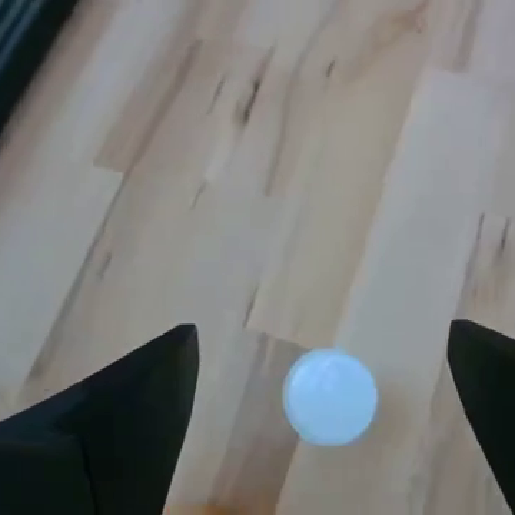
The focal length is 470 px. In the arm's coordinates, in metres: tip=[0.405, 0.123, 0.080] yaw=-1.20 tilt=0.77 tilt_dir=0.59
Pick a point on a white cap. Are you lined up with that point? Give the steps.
White cap: at (328, 388)
Spot straight below the gripper: (330, 360)
Gap right in the image: about -0.001 m
Gap up in the image: about -0.007 m
Image right, in the arm's axes = (cos(yaw), sin(yaw)) = (cos(-1.20), sin(-1.20)) = (0.362, -0.932)
Image up, in the arm's axes = (-sin(yaw), cos(yaw)) = (0.932, 0.362)
Move = gap right * image right + gap up * image up = -0.001 * (0.362, -0.932) + (-0.007) * (0.932, 0.362) = (-0.007, -0.002) m
Goal = tip + move = (0.405, 0.123) + (-0.007, -0.002) = (0.398, 0.121) m
Distance to move = sqrt((-0.007)^2 + (-0.002)^2) = 0.007 m
Lined up (within 0.02 m)? 0.007 < 0.02, so yes
